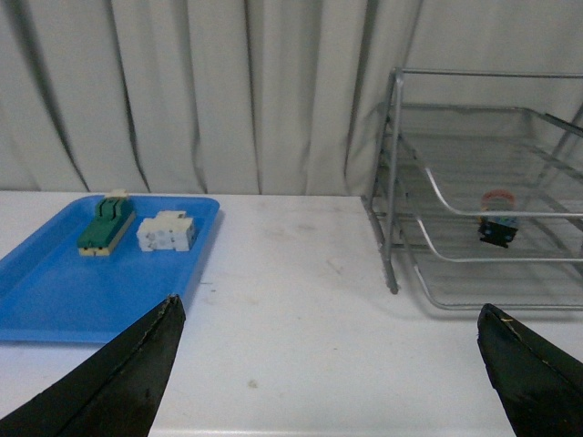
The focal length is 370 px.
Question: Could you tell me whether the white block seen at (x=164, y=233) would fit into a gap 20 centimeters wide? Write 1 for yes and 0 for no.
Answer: 1

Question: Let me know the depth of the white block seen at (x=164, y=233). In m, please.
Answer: Somewhere near 0.56 meters.

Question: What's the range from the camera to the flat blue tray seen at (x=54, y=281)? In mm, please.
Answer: 517 millimeters from the camera.

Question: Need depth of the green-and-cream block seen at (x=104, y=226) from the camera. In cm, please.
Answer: 59 centimeters or so.

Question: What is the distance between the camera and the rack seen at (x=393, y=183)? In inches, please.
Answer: It's about 20 inches away.

